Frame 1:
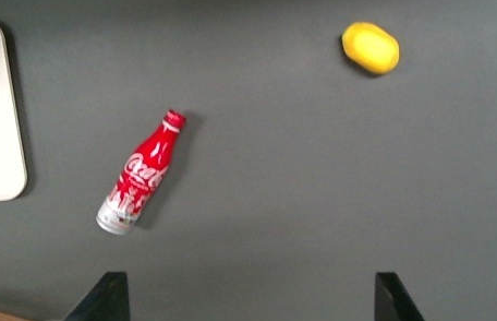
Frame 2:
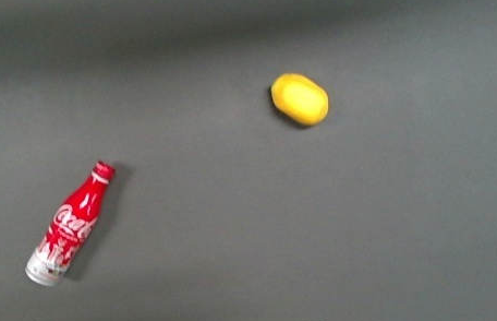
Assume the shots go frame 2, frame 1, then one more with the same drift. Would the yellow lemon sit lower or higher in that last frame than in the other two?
higher
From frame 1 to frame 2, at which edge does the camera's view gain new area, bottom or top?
top
